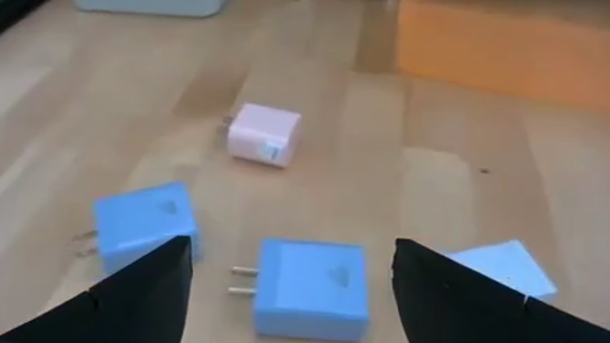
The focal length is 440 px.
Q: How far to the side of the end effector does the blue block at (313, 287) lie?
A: Right 2.2 centimeters.
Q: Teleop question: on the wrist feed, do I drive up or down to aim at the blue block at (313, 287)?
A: Down.
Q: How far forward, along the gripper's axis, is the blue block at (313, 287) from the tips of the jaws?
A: 9.1 centimeters.
